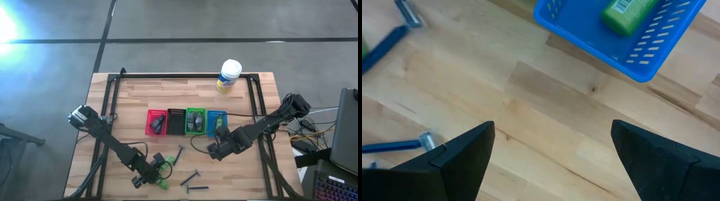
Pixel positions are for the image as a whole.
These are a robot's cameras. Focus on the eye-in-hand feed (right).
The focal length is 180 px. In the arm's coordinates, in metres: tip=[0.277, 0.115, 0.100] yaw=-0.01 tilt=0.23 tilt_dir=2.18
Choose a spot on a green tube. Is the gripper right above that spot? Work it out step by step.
Green tube: pixel (625, 11)
Going straight down, the gripper lands at: (562, 100)
Gap right in the picture ≈ 0.057 m
Gap up in the picture ≈ 0.091 m
Picture right, in the arm's axes = (cos(yaw), sin(yaw)) = (cos(-0.01), sin(-0.01)) = (1.000, -0.010)
Picture up, in the arm's axes = (-sin(yaw), cos(yaw)) = (0.010, 1.000)
Move = gap right × picture right + gap up × picture up = 0.057 × (1.000, -0.010) + 0.091 × (0.010, 1.000) = (0.058, 0.090) m
New position = tip + move = (0.277, 0.115) + (0.058, 0.090) = (0.335, 0.205) m
Length of the move = √(0.058² + 0.090²) = 0.107 m
Lined up (within 0.02 m)? 0.107 ≥ 0.02, so no
